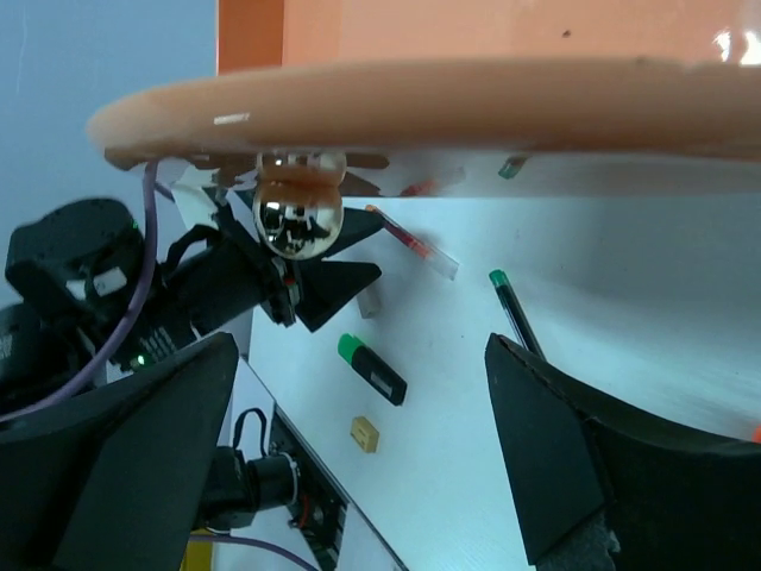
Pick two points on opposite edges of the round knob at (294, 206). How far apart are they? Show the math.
Physical size: about 2.3 cm
Endpoints: (252, 206), (343, 206)
Size in the image = 343 - 252 = 91 px
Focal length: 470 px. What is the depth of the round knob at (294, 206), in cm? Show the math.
Depth = focal length * physical size / size in the image = 470 * 2.3 / 91 = 11.9 cm
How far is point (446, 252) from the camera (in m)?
0.376
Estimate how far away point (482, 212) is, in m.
0.343
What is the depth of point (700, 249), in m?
0.221
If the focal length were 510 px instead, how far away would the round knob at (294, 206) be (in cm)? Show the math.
Depth = focal length * physical size / size in the image = 510 * 2.3 / 91 = 12.9 cm
